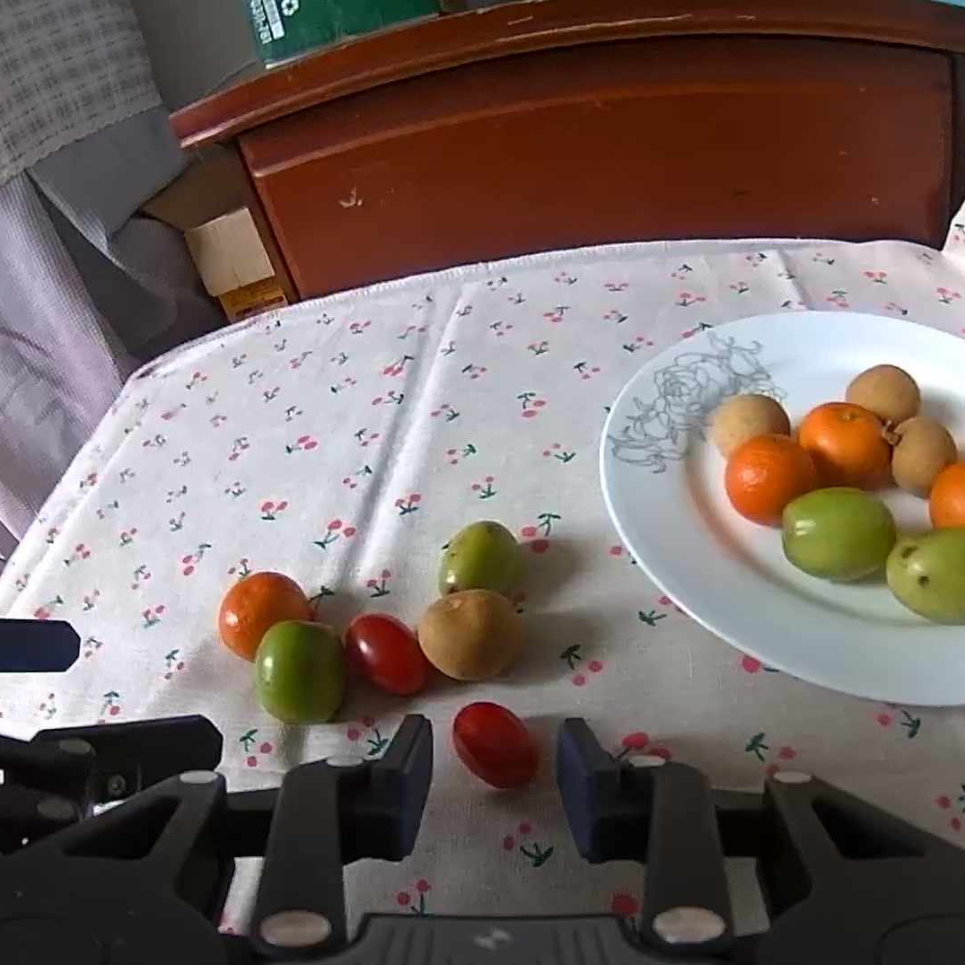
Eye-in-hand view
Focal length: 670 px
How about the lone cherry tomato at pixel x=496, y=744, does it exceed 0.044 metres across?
No

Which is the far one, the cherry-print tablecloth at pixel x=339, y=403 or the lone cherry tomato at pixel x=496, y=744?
The cherry-print tablecloth

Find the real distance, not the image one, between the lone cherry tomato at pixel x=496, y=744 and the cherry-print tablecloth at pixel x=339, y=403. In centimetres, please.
22.1 centimetres

